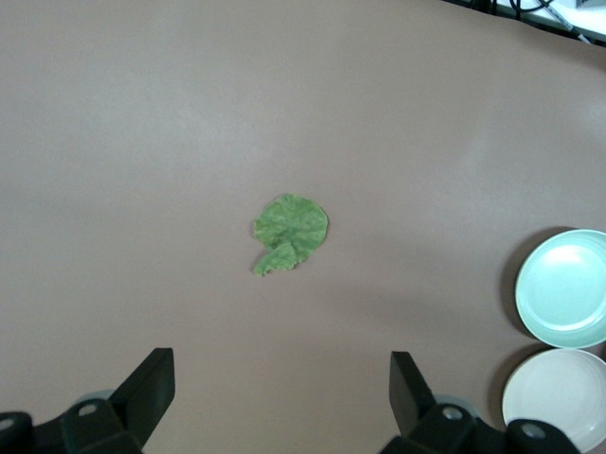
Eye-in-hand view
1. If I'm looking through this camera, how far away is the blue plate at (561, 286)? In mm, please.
Close to 605 mm.
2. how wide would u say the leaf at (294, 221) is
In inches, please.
Just about 4.5 in.
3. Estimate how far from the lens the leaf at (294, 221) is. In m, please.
0.596 m.
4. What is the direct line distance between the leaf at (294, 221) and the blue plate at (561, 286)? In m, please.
That's roughly 0.456 m.
